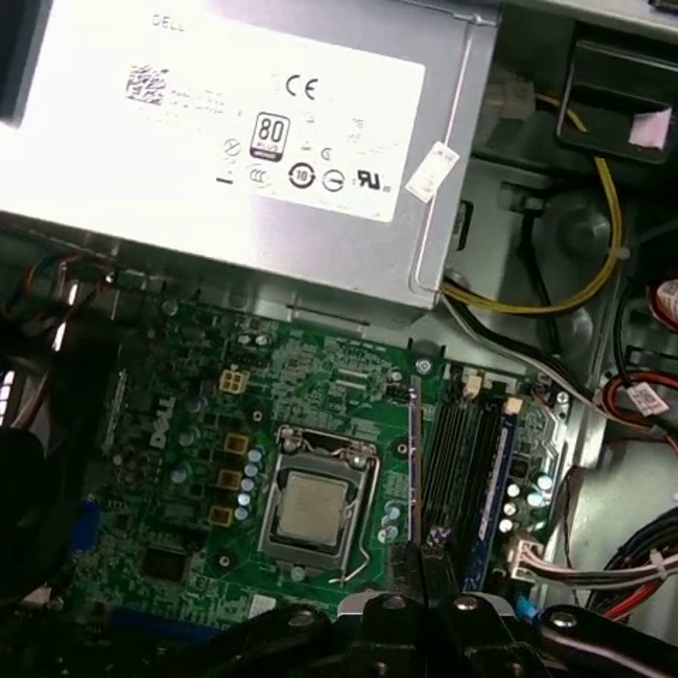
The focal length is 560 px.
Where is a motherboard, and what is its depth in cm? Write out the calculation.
Position in the image: (252, 488)
Endpoints: (100, 455), (508, 531)
Size in pixels = sqrt((508 - 100)**2 + (531 - 455)**2) = 415 px
Actual size ~ 20.8 cm
Distance from the camera = focal length * actual size / size in pixels = 560 * 20.8 / 415 = 28.1 cm
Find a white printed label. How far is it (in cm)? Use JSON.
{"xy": [647, 401], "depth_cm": 21.6}
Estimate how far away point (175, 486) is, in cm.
28.2
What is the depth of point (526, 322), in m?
0.297
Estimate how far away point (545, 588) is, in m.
0.280
